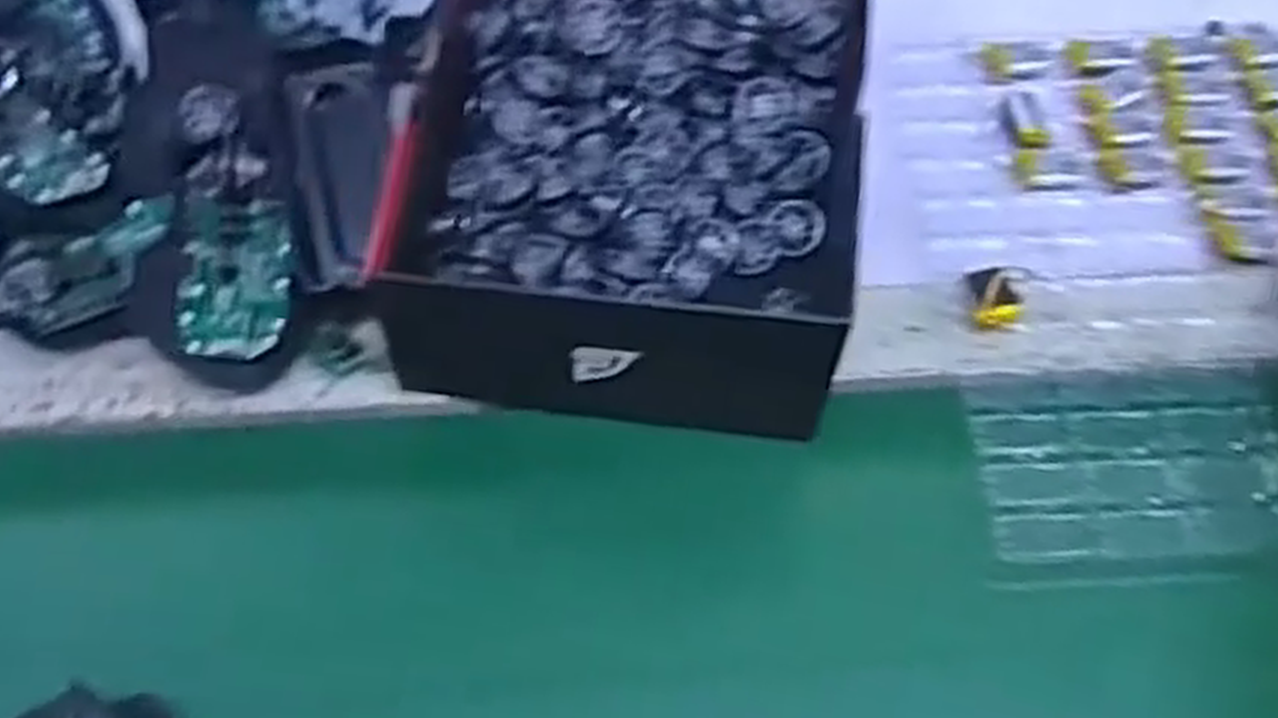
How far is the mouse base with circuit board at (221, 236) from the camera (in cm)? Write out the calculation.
Edges: (233, 86), (225, 388)
Physical size ≈ 13.4 cm
Size in pixels = √((233 − 225)² + (388 − 86)²) = 302 px
Focal length ≈ 1190 px
Depth = focal length × physical size ÷ size in pixels = 1190 × 13.4 ÷ 302 = 52.8 cm
